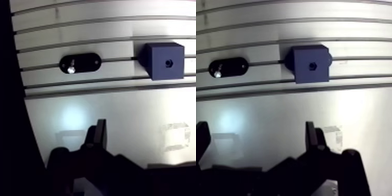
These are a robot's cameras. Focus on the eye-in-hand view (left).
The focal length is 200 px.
Operator: What's the grasp width for the black oval holder at (x=81, y=63)?
1) 4.6 cm
2) 2.3 cm
Robot: 1
Operator: Could you check which is nearer to the camera, the aluminium table at (x=124, y=120) or the blue block at (x=164, y=61)?
1) the blue block
2) the aluminium table
Robot: 1
Operator: Along the viewing direction, how far away is the black oval holder at (x=81, y=63)?
1) 46.7 cm
2) 17.9 cm
3) 28.9 cm
4) 11.0 cm
Robot: 1
Operator: What length does the black oval holder at (x=81, y=63) have?
1) 6.0 cm
2) 10.7 cm
Robot: 2
